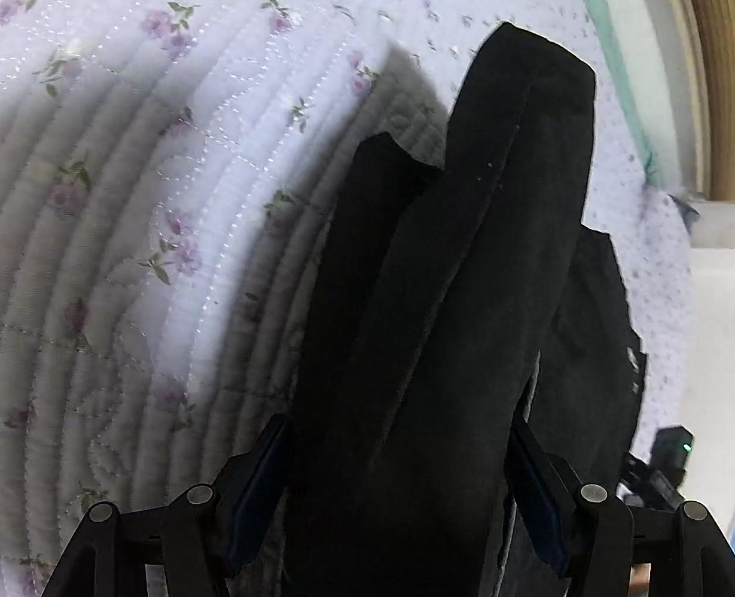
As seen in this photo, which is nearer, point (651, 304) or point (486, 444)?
point (486, 444)

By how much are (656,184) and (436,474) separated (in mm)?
969

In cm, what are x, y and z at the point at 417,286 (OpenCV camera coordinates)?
(1.3, -0.3, 9.6)

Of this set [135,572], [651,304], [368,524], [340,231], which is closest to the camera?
[135,572]

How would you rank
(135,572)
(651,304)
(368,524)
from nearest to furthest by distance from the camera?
(135,572) < (368,524) < (651,304)

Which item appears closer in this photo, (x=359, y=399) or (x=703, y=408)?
(x=359, y=399)

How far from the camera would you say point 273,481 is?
0.301 ft

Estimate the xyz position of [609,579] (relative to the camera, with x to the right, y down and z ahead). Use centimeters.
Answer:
(4.2, 5.0, 4.0)

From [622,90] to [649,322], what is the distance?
503 millimetres

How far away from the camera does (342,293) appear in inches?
4.74

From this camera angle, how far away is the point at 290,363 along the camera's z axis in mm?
127

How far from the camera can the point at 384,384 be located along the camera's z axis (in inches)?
3.60

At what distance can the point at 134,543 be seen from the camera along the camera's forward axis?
0.055 m

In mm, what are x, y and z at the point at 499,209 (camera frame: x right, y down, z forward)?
(37, -26, 99)

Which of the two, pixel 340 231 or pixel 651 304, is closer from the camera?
pixel 340 231

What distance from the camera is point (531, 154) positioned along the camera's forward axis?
10.2 cm

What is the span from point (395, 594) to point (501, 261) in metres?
0.096

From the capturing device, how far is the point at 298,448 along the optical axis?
108 mm

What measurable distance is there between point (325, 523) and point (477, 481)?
0.140 feet

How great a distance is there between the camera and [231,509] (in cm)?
6.9

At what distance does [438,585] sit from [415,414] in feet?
0.165

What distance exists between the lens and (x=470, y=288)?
0.309 ft

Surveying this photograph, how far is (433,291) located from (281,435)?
6.1cm
